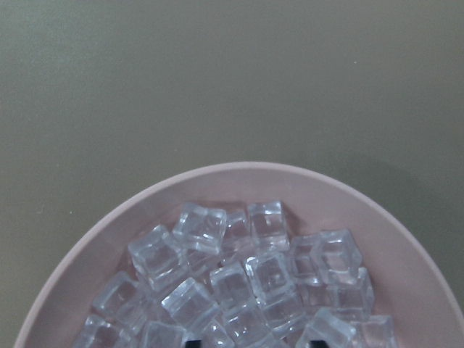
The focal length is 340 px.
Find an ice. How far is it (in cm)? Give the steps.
Pixel: (200, 228)
Opposite edges: (177, 222), (223, 233)
Span in pixels = √((223 − 177)² + (233 − 222)²) = 47 px
Physical span ≈ 2.6 cm
Distance = focal length × physical span / span in pixels = 340 × 2.6 / 47 = 18.8 cm
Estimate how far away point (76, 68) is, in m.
0.263
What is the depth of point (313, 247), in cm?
19.5
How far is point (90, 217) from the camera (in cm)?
23.3
